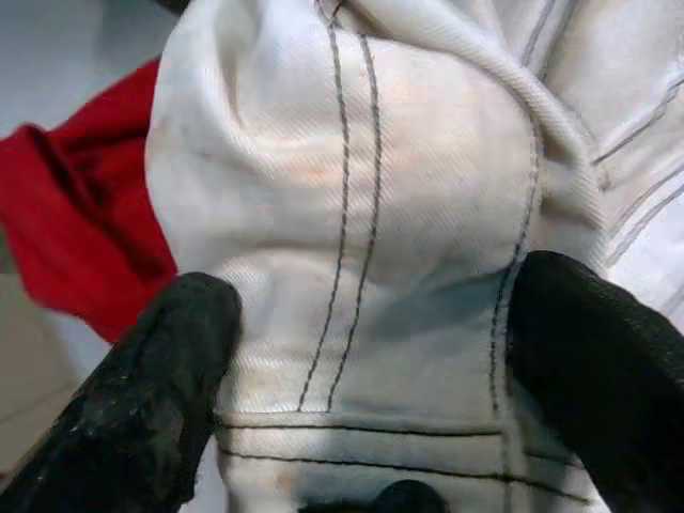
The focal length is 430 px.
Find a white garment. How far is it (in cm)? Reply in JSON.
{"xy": [369, 181], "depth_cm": 8.3}
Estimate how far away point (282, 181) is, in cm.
8.5
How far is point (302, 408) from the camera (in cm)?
9.5
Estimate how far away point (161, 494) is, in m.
0.062
